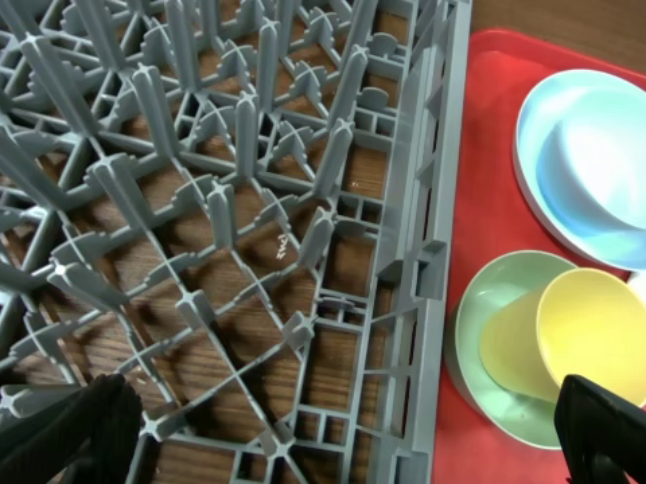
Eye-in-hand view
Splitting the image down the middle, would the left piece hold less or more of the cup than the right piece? less
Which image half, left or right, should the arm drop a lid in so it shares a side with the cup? right
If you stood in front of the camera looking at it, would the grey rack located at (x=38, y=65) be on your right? yes
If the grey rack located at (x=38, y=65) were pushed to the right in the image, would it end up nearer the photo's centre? yes
